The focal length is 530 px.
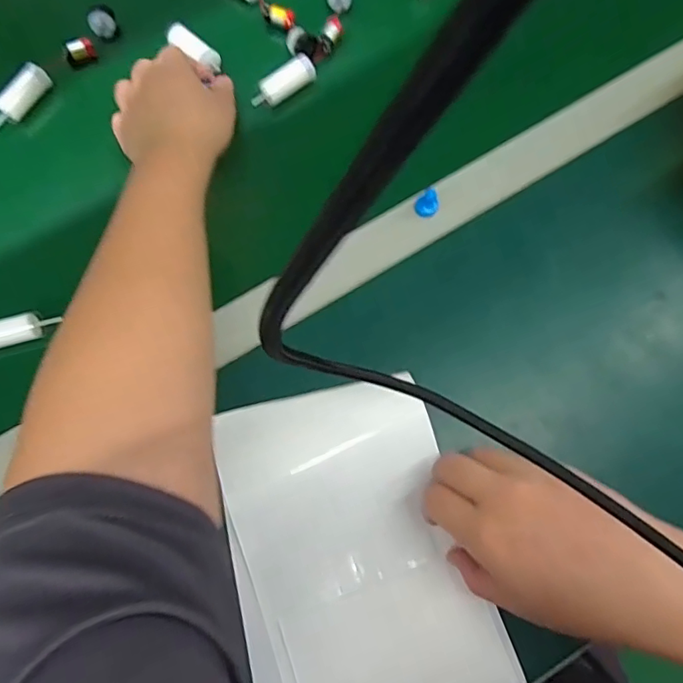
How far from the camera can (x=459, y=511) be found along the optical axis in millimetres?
315

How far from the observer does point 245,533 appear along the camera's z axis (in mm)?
365

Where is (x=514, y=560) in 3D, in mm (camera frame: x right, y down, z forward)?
(92, 118, 286)

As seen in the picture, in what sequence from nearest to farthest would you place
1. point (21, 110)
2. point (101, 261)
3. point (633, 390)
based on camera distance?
1. point (101, 261)
2. point (633, 390)
3. point (21, 110)

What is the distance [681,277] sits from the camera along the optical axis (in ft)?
1.400

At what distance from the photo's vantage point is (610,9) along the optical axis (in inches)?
23.55

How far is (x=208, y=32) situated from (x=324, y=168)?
17.0 centimetres

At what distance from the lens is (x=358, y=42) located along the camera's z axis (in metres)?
0.503

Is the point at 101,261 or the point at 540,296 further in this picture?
the point at 540,296

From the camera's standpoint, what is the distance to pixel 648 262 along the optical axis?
0.428 metres

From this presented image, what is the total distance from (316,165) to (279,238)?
77mm

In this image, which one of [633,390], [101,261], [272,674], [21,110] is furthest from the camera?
[21,110]

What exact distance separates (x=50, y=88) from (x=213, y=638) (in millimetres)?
490

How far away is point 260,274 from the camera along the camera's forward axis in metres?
0.482

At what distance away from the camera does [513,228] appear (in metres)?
0.434

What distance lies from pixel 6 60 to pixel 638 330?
1.966 ft

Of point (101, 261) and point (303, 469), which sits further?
point (303, 469)

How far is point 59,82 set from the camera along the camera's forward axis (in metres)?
0.482

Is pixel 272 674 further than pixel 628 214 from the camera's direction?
No

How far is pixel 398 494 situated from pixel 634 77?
371 millimetres

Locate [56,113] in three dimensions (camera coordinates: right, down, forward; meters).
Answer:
(-0.262, -0.209, 0.481)

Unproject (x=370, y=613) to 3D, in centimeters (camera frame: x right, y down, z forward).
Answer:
(1.9, 18.4, 35.7)

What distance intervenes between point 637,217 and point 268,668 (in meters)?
0.433
